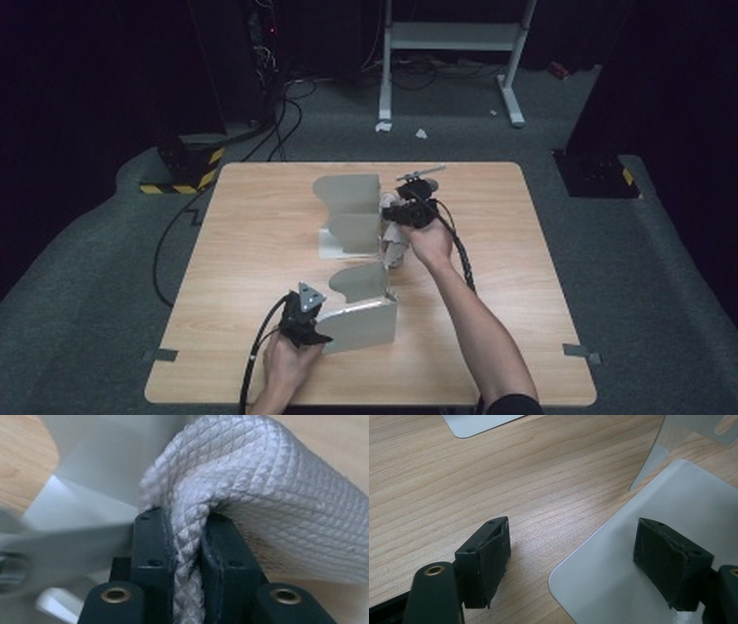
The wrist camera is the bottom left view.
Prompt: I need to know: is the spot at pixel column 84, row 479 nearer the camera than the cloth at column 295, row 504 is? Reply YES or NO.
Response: NO.

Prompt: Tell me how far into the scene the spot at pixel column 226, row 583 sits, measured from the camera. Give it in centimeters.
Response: 7.7 centimeters.

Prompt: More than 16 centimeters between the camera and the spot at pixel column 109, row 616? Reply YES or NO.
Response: NO.

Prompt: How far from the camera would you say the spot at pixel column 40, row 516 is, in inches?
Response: 9.6 inches.

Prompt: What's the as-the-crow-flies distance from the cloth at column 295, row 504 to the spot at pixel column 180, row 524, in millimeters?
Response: 33 millimeters.

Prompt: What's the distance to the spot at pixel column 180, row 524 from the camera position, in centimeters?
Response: 10.1 centimeters.

